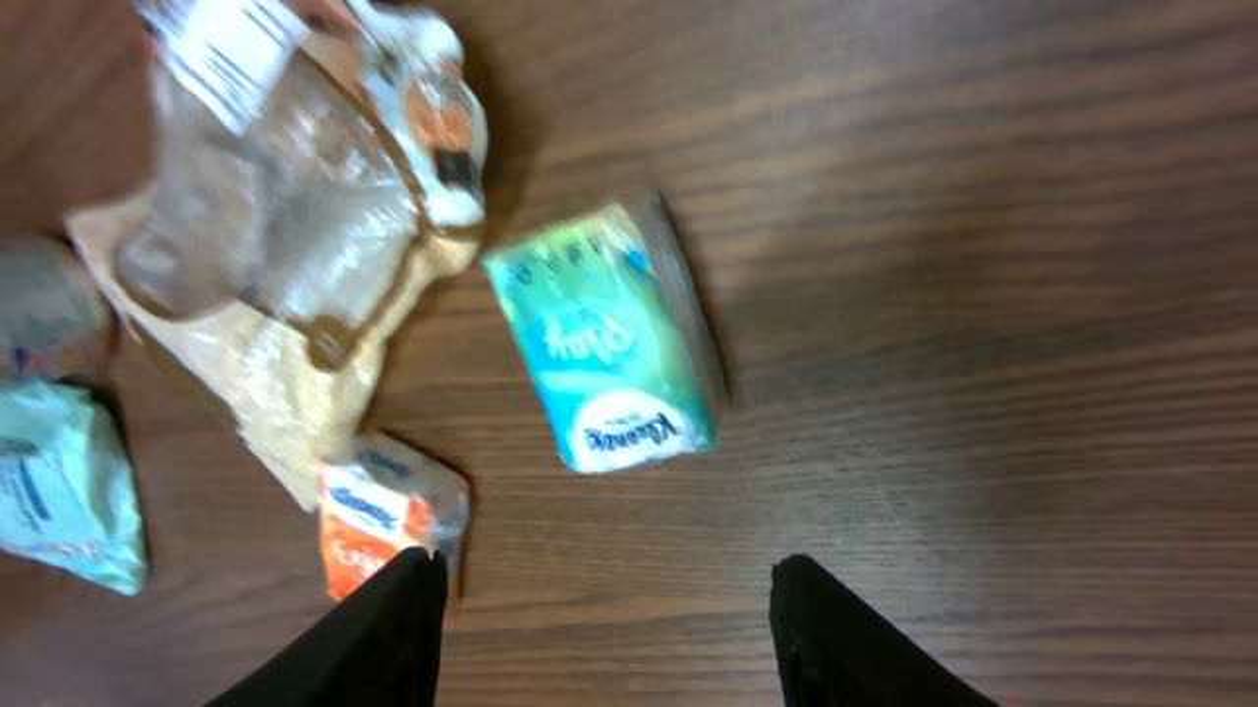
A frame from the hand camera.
- If the photo were rotated 90 degrees clockwise, would the teal tissue pack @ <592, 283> appear above or below the orange packet @ <390, 493>?
- Below.
- If a visual-servo error is the teal tissue pack's pixel position minus the orange packet @ <390, 493>'s, does the x part of that error point right or left?
- Right.
- If a loop walks image rows from top to bottom, which of the teal tissue pack or the orange packet @ <390, 493> does it hit last?
- The orange packet.
